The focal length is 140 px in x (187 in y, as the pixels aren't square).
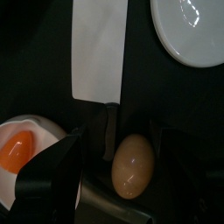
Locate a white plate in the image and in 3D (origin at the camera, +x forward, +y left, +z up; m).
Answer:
[190, 31], at (0.113, -0.064, 0.049)

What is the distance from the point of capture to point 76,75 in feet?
0.46

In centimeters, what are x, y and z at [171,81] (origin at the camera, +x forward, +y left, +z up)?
(13.3, -5.8, 2.2)

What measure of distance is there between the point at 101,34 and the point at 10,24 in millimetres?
93

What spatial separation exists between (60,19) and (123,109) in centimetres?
9.0

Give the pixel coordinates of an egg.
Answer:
(132, 165)

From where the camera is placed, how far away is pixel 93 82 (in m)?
0.14

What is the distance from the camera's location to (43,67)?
14.4 centimetres

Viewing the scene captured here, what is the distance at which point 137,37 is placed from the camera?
0.13m

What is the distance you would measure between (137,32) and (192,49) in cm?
4.7

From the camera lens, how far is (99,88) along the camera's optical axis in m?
0.14

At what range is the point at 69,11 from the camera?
0.13 meters

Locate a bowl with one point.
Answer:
(44, 135)

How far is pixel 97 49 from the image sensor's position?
0.432ft

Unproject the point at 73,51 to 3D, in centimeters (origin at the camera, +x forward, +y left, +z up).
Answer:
(13.5, 3.9, 4.4)

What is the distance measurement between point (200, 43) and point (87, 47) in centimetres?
10.0

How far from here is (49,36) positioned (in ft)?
0.44

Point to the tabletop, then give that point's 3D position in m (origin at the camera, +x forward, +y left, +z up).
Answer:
(174, 96), at (0.136, -0.062, 0.011)
